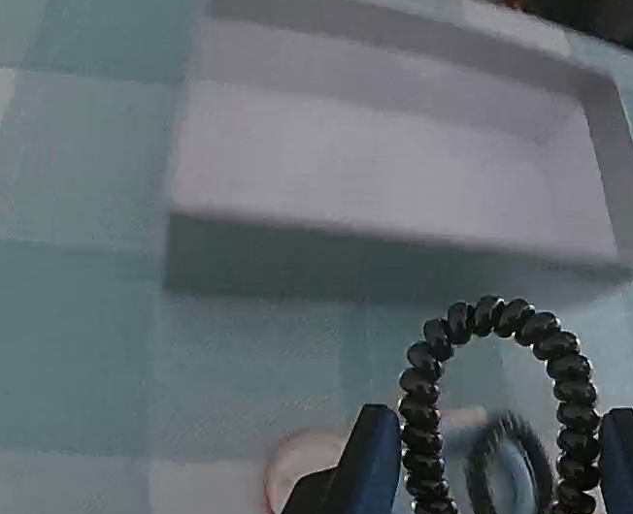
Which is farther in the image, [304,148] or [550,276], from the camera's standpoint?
[304,148]

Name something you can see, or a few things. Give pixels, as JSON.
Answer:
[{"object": "black spiral hair tie", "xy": [497, 430]}]

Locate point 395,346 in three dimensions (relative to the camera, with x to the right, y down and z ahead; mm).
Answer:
(30, 35, 228)

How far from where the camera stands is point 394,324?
232 mm

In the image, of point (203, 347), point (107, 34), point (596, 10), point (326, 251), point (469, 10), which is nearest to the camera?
point (326, 251)

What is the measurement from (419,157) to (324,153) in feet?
0.147

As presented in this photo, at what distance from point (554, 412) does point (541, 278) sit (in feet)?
0.214

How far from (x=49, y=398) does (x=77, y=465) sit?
0.023 meters

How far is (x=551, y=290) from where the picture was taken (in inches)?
8.89

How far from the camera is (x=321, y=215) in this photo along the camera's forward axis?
0.237m

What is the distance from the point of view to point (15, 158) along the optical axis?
0.699 feet

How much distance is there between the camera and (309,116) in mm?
254

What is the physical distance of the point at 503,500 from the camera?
212 mm

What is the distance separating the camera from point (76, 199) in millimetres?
215

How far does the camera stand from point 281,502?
19.2 centimetres

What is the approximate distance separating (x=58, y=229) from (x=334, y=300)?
4.29 inches

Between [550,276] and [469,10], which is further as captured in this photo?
[469,10]

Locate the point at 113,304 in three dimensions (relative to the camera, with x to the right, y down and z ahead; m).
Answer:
(-0.074, 0.016, 0.205)
